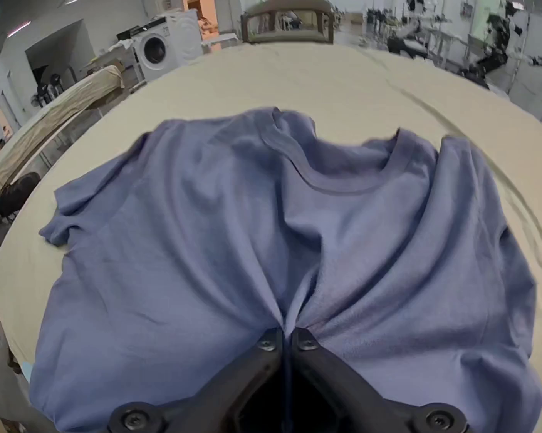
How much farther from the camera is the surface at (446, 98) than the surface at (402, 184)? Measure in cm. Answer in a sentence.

The difference in camera distance, the surface at (446, 98) minus the surface at (402, 184), is 16.7 cm.

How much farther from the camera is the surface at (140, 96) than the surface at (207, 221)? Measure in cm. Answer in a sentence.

The difference in camera distance, the surface at (140, 96) minus the surface at (207, 221), is 32.0 cm.

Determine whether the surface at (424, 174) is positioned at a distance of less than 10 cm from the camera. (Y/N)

N

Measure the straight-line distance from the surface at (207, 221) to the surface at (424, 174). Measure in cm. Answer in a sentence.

The direct distance between the surface at (207, 221) and the surface at (424, 174) works out to 19.1 cm.

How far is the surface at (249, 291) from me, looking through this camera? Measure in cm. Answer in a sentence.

The distance from the camera to the surface at (249, 291) is 12.3 cm.

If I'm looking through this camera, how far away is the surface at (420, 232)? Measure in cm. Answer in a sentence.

The distance from the camera to the surface at (420, 232) comes out to 13.3 cm.

